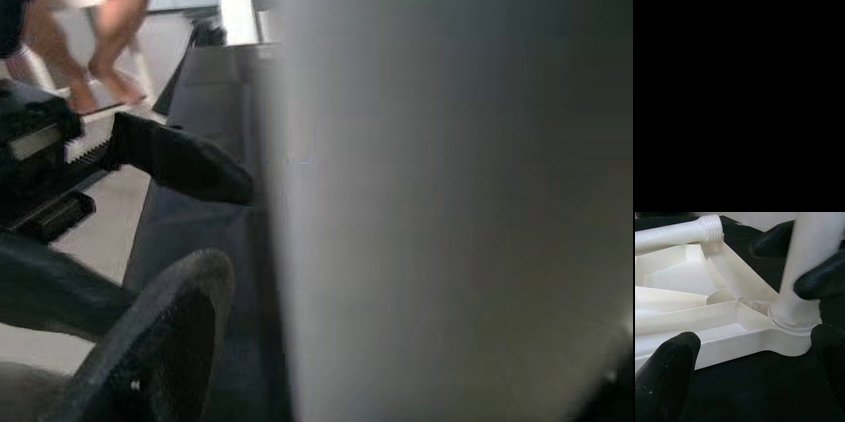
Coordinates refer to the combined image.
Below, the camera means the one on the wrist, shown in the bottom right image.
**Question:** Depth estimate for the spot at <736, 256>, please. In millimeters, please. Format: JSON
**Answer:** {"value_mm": 322}

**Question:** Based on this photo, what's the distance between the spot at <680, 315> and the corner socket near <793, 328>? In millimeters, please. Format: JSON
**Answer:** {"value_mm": 120}

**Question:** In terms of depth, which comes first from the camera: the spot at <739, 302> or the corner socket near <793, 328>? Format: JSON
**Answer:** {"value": "corner socket near <793, 328>"}

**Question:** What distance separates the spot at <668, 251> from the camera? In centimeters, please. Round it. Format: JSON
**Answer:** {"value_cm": 35}

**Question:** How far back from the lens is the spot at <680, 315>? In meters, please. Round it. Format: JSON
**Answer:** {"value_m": 0.19}

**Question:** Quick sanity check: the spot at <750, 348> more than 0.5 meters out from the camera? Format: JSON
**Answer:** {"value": false}

